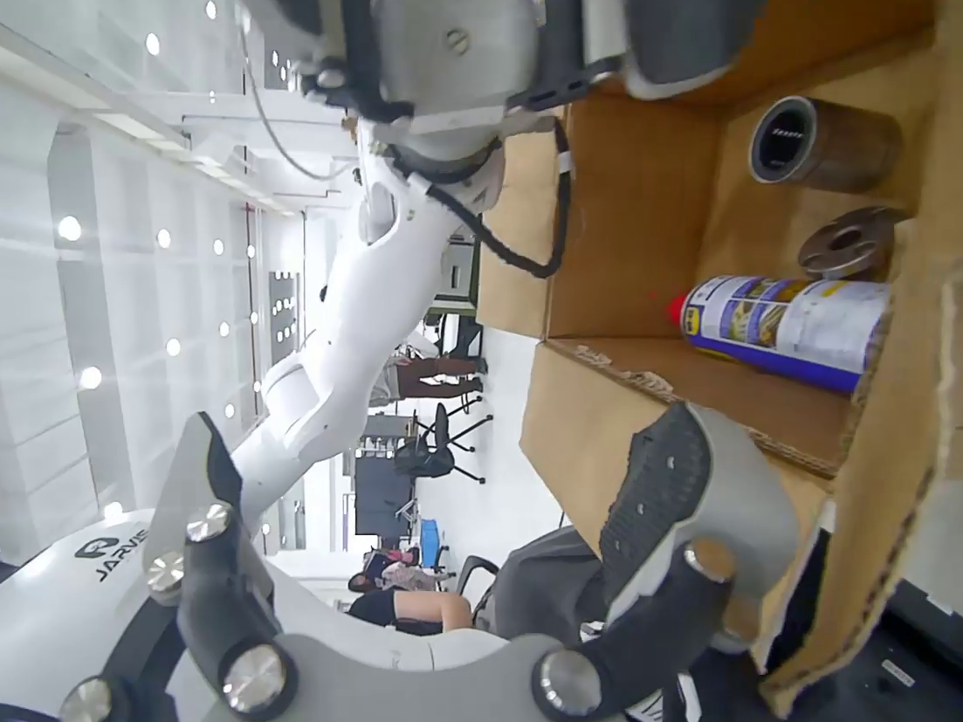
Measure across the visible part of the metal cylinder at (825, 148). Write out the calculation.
Real size ~ 4.8 cm
Edge pixels: (820, 189), (831, 103)
Apparent size = sqrt((831 - 820)**2 + (189 - 103)**2) = 87 px
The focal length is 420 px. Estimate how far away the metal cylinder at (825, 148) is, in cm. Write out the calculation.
Distance = focal length * real size / apparent size = 420 * 4.8 / 87 = 23.2 cm
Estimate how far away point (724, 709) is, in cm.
6.4
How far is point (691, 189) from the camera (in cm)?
38.9
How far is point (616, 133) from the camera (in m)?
0.374
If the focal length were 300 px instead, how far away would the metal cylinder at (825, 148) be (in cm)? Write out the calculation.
Distance = focal length * real size / apparent size = 300 * 4.8 / 87 = 16.6 cm
